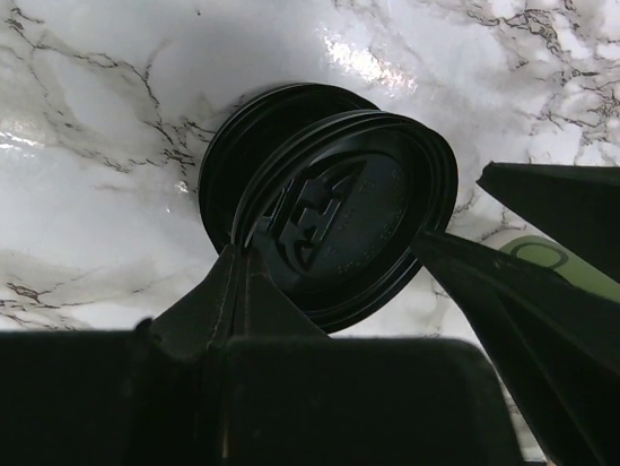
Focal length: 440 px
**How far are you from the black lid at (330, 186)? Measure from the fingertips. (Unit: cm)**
4.2

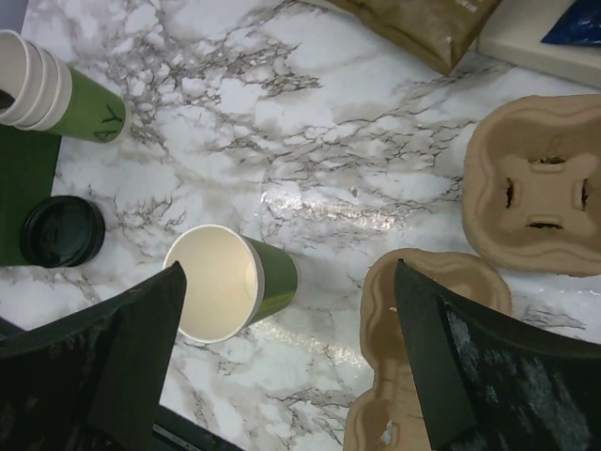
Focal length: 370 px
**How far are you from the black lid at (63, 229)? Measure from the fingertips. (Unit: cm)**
43.2

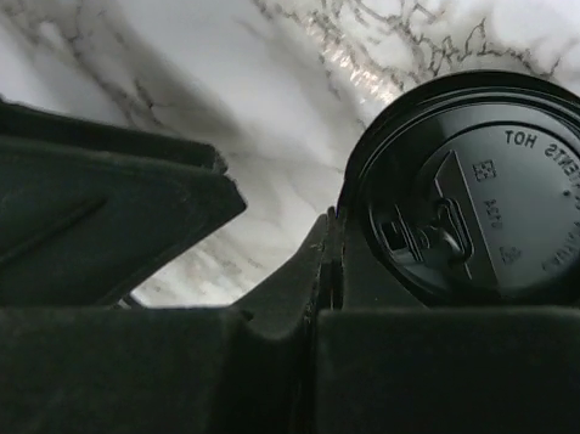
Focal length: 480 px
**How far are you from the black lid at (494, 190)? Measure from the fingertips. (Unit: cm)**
5.1

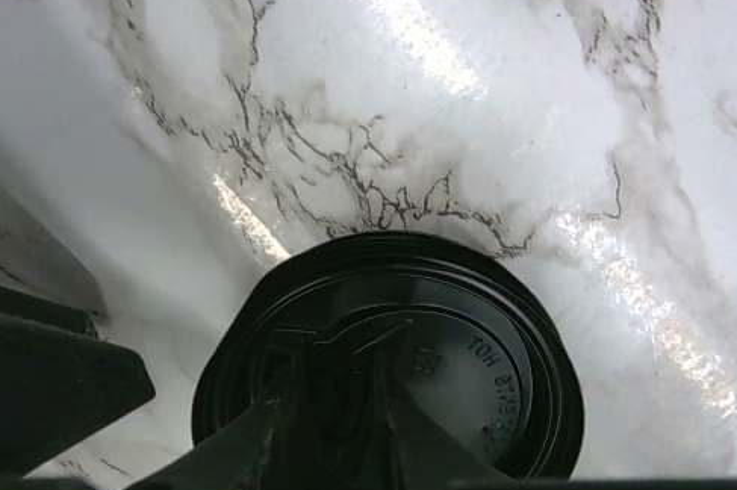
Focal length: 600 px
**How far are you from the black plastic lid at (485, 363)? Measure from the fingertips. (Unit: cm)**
3.8

